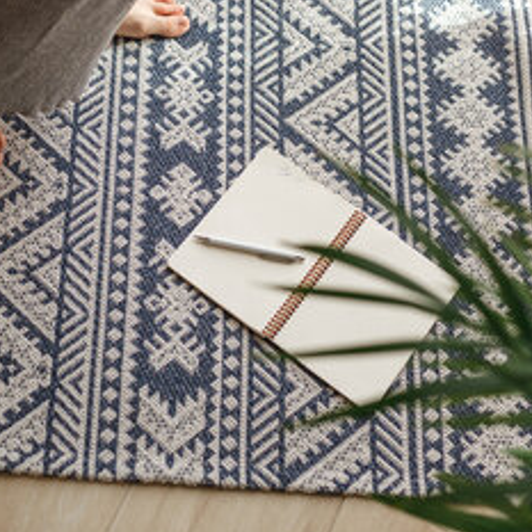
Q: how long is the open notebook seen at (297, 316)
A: ~0.29 m
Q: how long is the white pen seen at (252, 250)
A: ~0.13 m
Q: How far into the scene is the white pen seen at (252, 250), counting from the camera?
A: ~1.99 m
